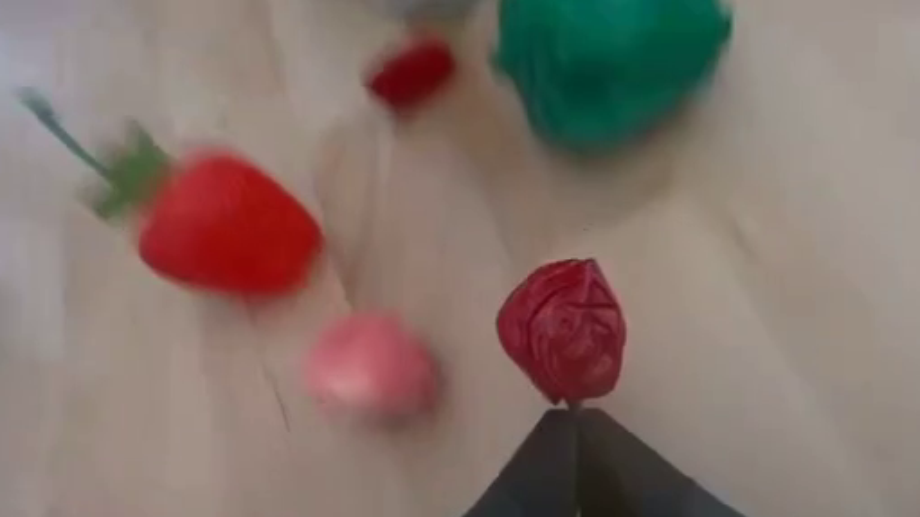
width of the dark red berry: 20 mm
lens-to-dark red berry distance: 96 mm
